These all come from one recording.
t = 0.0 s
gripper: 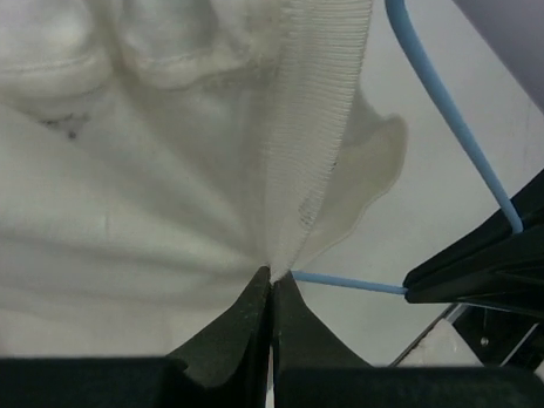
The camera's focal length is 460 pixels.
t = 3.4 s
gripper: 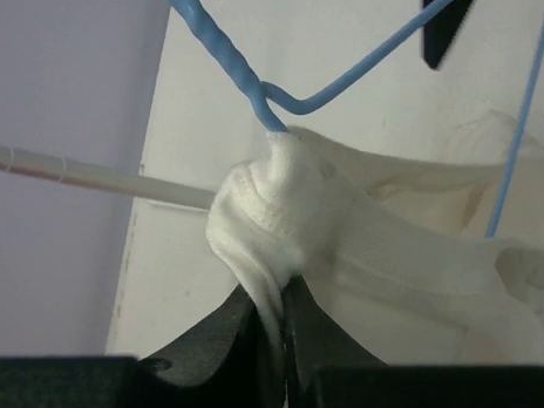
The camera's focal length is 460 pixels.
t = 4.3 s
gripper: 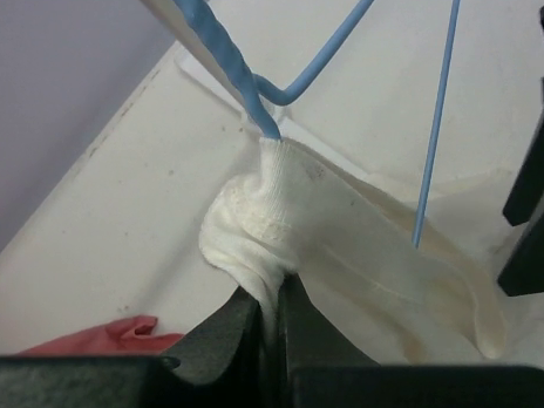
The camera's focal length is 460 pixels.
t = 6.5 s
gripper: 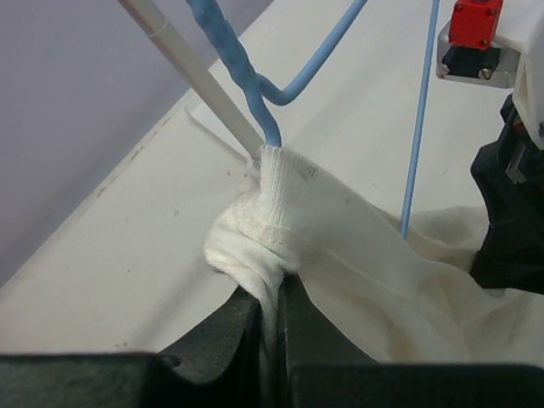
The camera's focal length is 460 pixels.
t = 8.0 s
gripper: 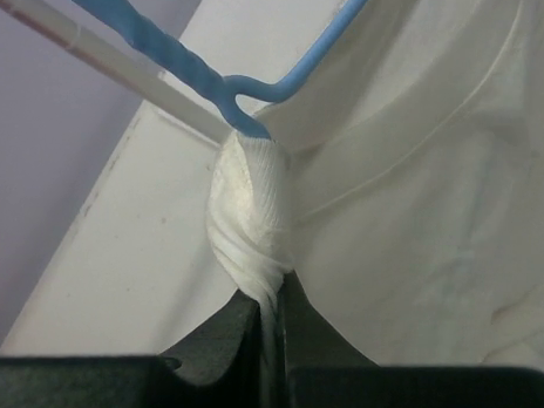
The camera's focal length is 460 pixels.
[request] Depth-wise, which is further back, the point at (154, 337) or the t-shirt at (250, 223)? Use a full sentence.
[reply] Between the point at (154, 337) and the t-shirt at (250, 223), the one lying at greater depth is the point at (154, 337).
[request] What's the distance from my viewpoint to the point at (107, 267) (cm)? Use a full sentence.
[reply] The estimated depth of the point at (107, 267) from the camera is 62.5 centimeters.
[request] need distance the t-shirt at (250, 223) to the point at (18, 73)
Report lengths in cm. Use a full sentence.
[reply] The distance separating the t-shirt at (250, 223) and the point at (18, 73) is roughly 58.8 centimeters.
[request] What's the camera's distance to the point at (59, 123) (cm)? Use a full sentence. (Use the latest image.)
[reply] The distance from the camera to the point at (59, 123) is 65.3 centimeters.
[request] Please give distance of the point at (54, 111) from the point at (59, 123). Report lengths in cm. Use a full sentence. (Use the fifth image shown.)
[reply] The segment joining the point at (54, 111) and the point at (59, 123) has a length of 1.8 centimeters.
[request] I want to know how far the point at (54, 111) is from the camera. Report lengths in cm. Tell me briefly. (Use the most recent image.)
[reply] The camera depth at the point at (54, 111) is 64.1 centimeters.
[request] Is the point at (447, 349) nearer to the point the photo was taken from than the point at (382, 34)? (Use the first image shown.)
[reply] Yes
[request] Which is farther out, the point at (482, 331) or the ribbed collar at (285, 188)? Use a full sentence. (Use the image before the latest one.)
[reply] Depth comparison of the point at (482, 331) and the ribbed collar at (285, 188): the farther is the point at (482, 331).
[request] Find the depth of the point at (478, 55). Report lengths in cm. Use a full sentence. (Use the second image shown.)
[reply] The point at (478, 55) appears at a camera distance of 46.8 centimeters.
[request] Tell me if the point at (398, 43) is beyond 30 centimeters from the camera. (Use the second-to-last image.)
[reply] Yes
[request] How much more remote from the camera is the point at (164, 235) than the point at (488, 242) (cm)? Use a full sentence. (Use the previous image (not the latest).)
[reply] The front-to-back separation from the point at (488, 242) back to the point at (164, 235) is 35.7 centimeters.
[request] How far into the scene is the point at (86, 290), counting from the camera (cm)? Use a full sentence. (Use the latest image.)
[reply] The point at (86, 290) has a depth from the camera of 63.0 centimeters.
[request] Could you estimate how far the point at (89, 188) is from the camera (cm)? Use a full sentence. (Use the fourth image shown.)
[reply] The estimated depth of the point at (89, 188) from the camera is 72.8 centimeters.
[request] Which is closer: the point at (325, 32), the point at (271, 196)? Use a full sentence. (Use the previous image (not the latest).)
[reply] Measured from the camera, the closer of the point at (325, 32) and the point at (271, 196) is the point at (271, 196).
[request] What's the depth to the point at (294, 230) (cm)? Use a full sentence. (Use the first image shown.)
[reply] The estimated depth of the point at (294, 230) from the camera is 15.9 centimeters.
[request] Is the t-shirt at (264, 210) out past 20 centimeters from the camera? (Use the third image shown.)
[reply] No
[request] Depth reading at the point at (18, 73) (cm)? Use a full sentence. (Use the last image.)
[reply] From the lens, the point at (18, 73) is about 59.1 centimeters away.
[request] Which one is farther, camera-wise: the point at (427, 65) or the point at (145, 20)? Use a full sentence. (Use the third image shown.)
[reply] Between the point at (427, 65) and the point at (145, 20), the more distant from the lens is the point at (145, 20).
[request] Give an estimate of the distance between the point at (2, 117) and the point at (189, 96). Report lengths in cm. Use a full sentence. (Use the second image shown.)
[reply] The distance separating the point at (2, 117) and the point at (189, 96) is roughly 25.8 centimeters.
